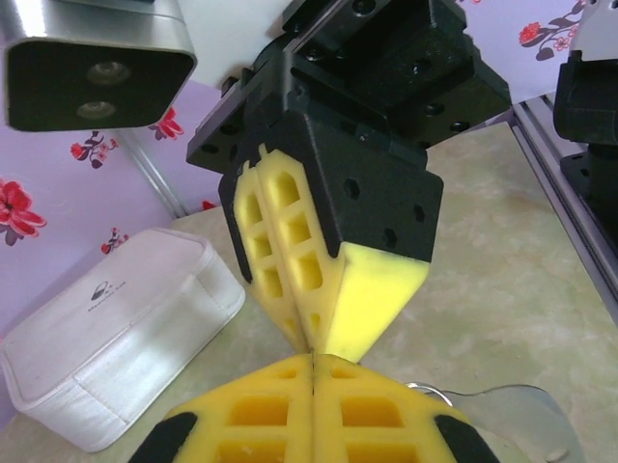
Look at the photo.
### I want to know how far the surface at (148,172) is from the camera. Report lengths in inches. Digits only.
33.6

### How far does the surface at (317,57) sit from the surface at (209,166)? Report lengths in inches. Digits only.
2.6

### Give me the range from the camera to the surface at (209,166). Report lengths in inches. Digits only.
6.1

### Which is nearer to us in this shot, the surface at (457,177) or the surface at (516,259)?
surface at (516,259)

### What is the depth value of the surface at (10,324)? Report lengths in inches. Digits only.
22.1

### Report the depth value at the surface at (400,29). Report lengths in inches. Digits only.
4.0

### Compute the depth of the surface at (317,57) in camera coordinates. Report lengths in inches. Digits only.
4.4

